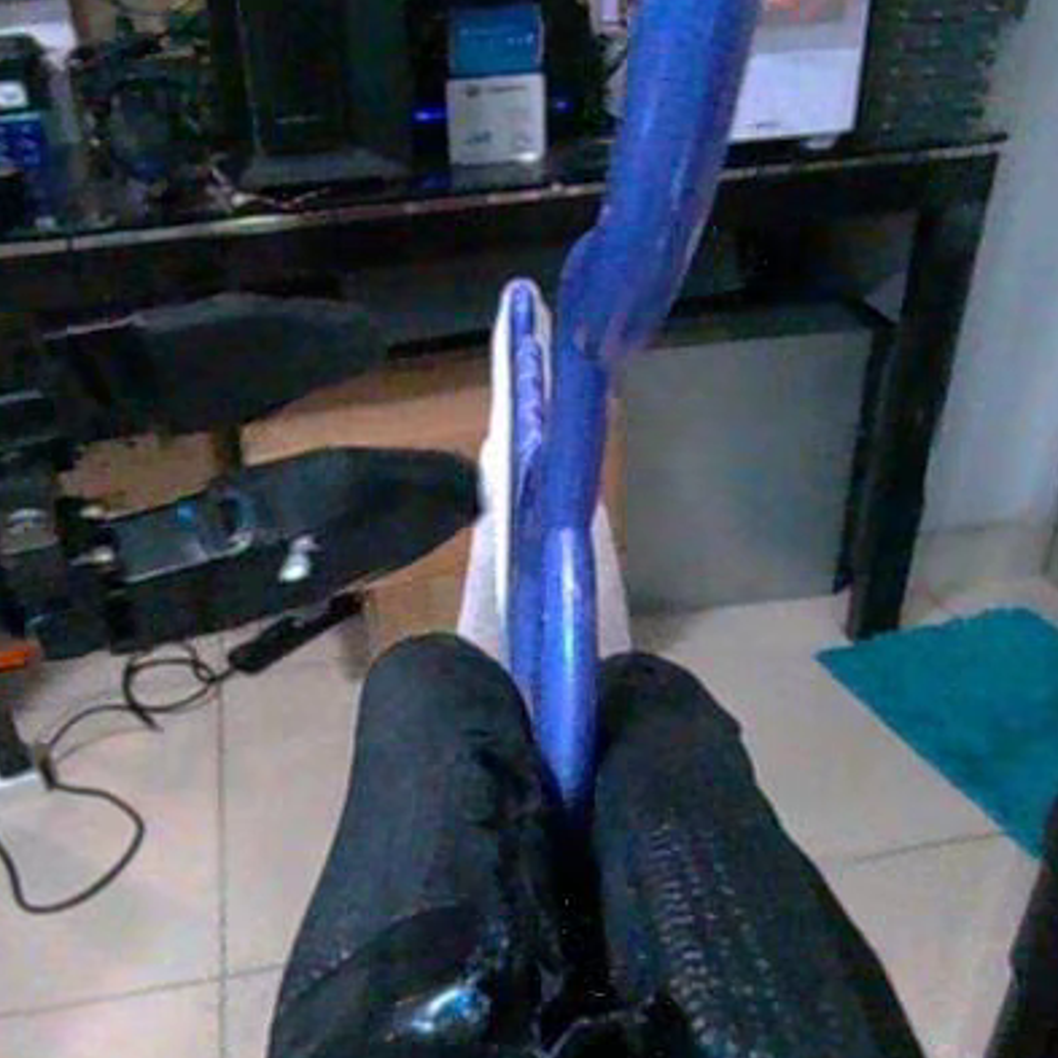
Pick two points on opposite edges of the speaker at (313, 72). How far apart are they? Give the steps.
Physical span ~ 18.7 cm
Edges: (218, 80), (409, 65)
Span in pixels = sqrt((409 - 218)**2 + (80 - 65)**2) = 192 px
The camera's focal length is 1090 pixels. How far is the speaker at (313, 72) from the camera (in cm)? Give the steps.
Distance = focal length * physical span / span in pixels = 1090 * 18.7 / 192 = 106.2 cm
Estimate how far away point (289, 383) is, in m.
0.242
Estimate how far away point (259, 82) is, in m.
1.052
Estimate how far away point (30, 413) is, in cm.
19.7
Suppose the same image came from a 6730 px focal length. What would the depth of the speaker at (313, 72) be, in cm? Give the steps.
Distance = focal length * physical span / span in pixels = 6730 * 18.7 / 192 = 655.5 cm
